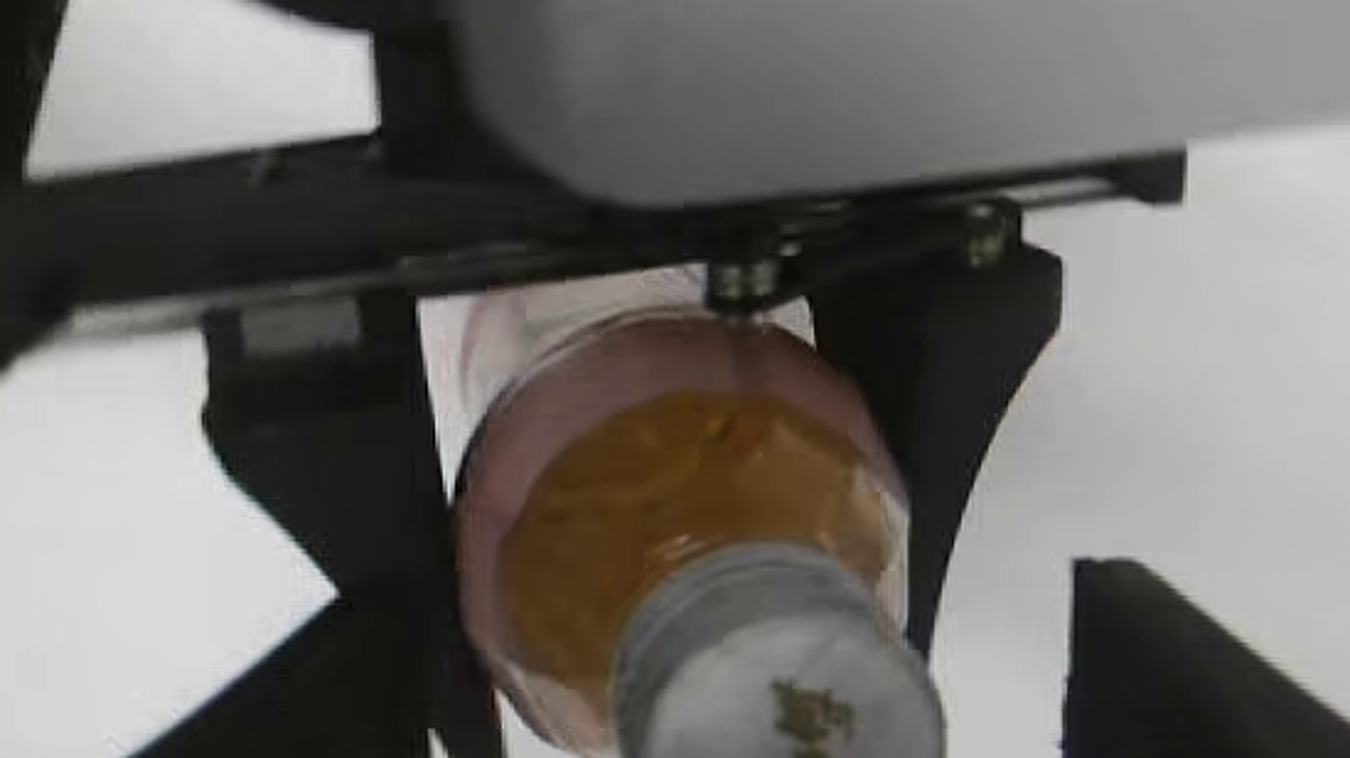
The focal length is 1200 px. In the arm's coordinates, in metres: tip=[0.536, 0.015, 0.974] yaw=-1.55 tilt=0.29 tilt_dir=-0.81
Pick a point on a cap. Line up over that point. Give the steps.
Cap: pixel (780, 722)
Going straight down, the gripper lands at: (756, 659)
Gap right in the image ≈ -0.001 m
Gap up in the image ≈ 0.002 m
Image right, in the arm's axes = (cos(yaw), sin(yaw)) = (cos(-1.55), sin(-1.55)) = (0.021, -1.000)
Image up, in the arm's axes = (-sin(yaw), cos(yaw)) = (1.000, 0.021)
Move = gap right × image right + gap up × image up = -0.001 × (0.021, -1.000) + 0.002 × (1.000, 0.021) = (0.002, 0.001) m
Target = tip + move = (0.536, 0.015) + (0.002, 0.001) = (0.538, 0.016) m
Length of the move = √(0.002² + 0.001²) = 0.002 m
Lined up already (within 0.02 m)? 0.002 < 0.02, so yes
